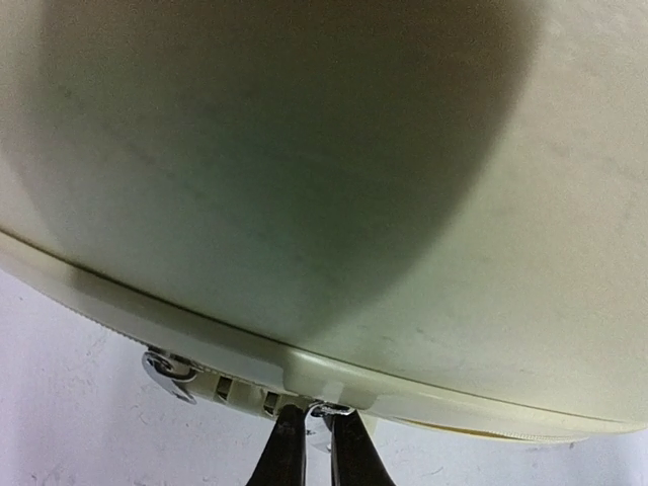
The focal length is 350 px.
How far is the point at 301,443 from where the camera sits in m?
0.073

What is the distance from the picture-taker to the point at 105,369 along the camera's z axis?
0.544ft

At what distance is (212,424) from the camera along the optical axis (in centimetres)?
17.0

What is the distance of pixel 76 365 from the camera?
161 mm

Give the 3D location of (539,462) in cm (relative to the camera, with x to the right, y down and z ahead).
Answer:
(17.9, 17.6, 20.3)

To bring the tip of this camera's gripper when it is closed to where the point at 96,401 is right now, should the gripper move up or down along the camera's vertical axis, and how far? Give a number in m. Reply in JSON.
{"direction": "down", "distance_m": 0.038}

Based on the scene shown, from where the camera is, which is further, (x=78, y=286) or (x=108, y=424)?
(x=108, y=424)

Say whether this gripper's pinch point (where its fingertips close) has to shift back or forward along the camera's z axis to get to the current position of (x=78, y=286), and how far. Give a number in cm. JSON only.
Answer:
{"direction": "back", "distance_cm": 3.3}

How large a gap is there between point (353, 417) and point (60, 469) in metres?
0.181

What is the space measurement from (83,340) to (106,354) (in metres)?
0.018

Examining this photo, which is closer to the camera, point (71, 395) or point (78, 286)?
point (78, 286)

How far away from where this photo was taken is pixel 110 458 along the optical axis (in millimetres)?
144

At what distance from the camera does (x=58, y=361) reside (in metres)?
0.158

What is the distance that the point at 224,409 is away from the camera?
176mm

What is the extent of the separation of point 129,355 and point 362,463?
0.162 m

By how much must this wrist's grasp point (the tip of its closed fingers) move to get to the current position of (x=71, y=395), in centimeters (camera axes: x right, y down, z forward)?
(-14.1, 3.5, 5.8)

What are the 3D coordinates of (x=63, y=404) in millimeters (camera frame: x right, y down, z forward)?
(-145, 92, 148)

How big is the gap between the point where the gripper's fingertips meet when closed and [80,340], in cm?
15.9

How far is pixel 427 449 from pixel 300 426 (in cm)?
16.0

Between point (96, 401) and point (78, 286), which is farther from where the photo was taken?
point (96, 401)

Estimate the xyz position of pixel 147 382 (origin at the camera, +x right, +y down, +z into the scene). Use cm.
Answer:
(-9.6, 7.8, 17.0)

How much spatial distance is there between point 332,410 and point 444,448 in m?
0.162

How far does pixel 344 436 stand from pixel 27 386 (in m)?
0.195

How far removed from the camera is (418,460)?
0.614ft

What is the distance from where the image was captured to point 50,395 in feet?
0.484
